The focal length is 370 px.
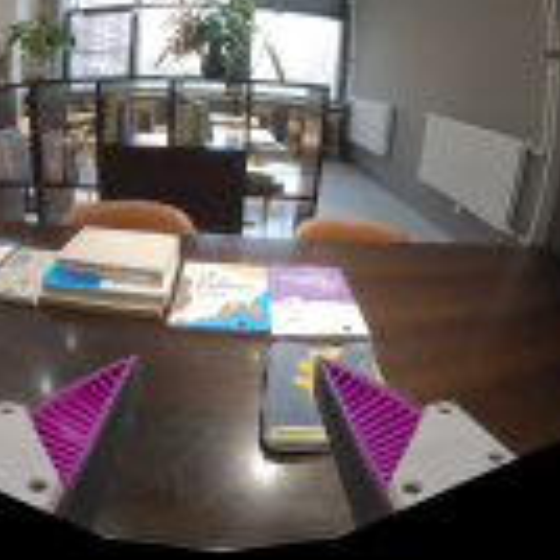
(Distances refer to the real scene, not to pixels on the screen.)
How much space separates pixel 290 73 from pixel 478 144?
394.1 centimetres

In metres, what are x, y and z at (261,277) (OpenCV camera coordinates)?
(-0.040, -0.004, 0.805)

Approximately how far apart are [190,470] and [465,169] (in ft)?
10.223

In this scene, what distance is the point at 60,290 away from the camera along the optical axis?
2.024 ft

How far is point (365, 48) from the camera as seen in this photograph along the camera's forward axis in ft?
15.207

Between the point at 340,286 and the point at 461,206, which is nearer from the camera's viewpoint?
the point at 340,286

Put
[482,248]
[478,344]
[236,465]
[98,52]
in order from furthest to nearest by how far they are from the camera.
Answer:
[98,52]
[482,248]
[478,344]
[236,465]

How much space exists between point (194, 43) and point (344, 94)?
485.2cm

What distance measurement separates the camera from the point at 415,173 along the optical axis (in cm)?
380.2

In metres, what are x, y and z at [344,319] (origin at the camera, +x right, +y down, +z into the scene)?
(0.126, 0.078, 0.698)

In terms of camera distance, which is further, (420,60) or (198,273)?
(420,60)

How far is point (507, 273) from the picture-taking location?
3.219 ft

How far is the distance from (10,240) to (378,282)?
94.5 cm

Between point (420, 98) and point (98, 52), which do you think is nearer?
point (420, 98)

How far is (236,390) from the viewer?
21.13 inches

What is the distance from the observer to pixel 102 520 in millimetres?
310

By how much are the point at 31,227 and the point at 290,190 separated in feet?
4.373

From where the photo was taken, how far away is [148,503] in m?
0.349

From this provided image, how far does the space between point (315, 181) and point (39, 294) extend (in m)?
1.461

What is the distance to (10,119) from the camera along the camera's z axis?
1.655 m

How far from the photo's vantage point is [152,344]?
59.3 centimetres

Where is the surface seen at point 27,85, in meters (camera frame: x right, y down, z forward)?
(-1.279, -0.964, 1.341)

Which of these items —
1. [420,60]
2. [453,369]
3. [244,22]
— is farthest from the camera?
[420,60]
